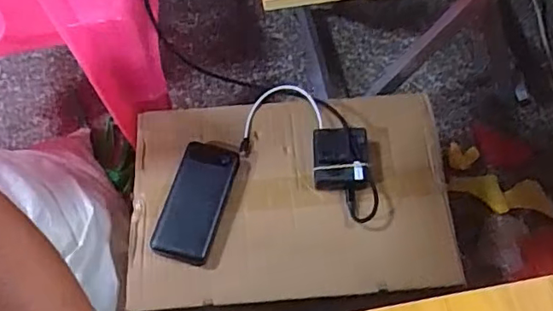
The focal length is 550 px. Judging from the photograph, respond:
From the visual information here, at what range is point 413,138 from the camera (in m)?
0.759

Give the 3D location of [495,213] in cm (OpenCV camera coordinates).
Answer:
(36.0, 9.5, 90.9)

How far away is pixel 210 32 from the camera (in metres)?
1.089

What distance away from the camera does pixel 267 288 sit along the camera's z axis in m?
0.703

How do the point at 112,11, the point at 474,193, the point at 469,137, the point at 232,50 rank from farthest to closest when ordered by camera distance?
1. the point at 232,50
2. the point at 469,137
3. the point at 474,193
4. the point at 112,11

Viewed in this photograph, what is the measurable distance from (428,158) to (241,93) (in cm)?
41.9

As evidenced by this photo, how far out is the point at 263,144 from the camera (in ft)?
2.545

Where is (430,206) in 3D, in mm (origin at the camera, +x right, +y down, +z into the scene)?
(201, 66, 721)

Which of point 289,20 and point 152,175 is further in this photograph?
point 289,20

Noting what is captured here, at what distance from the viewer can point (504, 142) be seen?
1.034 metres

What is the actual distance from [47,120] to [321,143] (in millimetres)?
545

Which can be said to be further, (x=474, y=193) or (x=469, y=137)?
(x=469, y=137)

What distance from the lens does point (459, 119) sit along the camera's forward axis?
102.5cm

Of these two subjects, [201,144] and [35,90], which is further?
[35,90]

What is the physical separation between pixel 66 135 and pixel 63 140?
0.019 meters

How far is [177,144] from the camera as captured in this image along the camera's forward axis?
76.5 cm

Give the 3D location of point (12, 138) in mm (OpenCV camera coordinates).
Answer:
(-482, -30, 1008)

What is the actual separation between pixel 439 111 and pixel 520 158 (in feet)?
0.578

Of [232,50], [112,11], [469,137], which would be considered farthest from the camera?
[232,50]

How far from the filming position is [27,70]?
1052 millimetres

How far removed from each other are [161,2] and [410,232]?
0.729m

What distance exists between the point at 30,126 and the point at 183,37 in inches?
13.11

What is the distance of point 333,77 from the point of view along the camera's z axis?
42.49 inches
